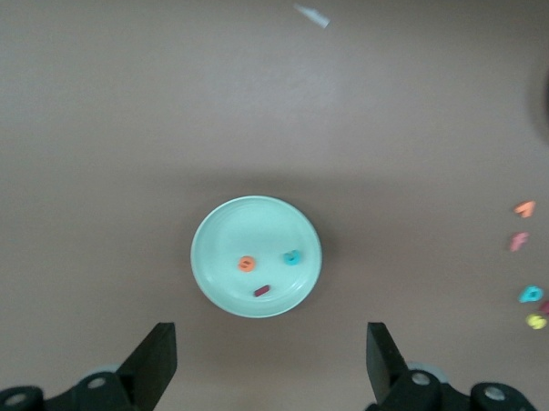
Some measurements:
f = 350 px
How much do the fingers need to go left or right to get in line with the green plate at pixel (222, 227)?

10.2 cm to the left

Guess how far the green plate at pixel (222, 227) is from the lens.

55.0 cm

